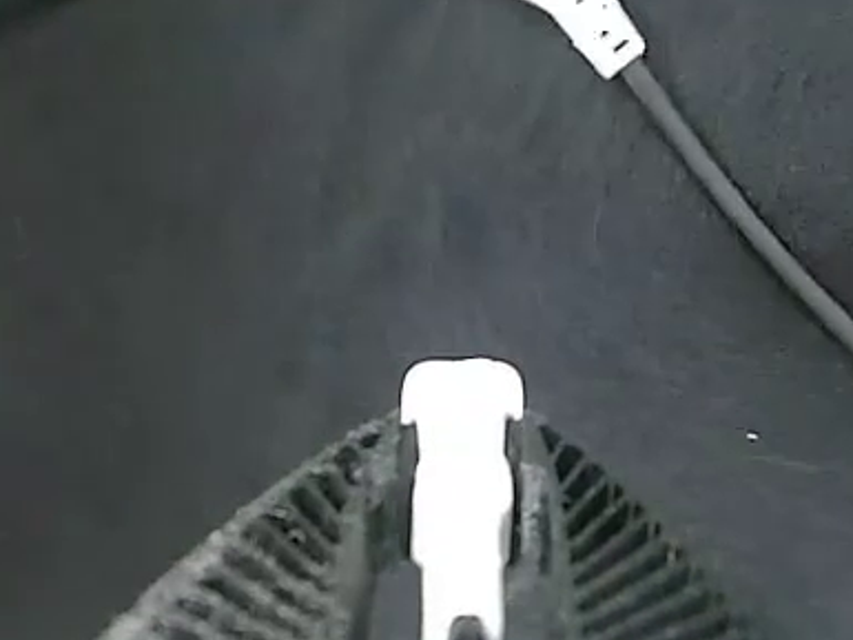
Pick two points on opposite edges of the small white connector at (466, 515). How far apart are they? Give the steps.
Real size: about 1.2 cm
Edge pixels: (410, 515), (512, 515)
Size in pixels = 512 - 410 = 102 px
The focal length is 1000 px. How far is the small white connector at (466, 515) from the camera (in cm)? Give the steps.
Depth = focal length * real size / size in pixels = 1000 * 1.2 / 102 = 11.8 cm
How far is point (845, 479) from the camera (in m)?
0.213
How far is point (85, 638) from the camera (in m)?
0.231
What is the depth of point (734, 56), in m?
0.197
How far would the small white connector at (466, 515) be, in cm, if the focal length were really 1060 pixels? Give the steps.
Depth = focal length * real size / size in pixels = 1060 * 1.2 / 102 = 12.5 cm
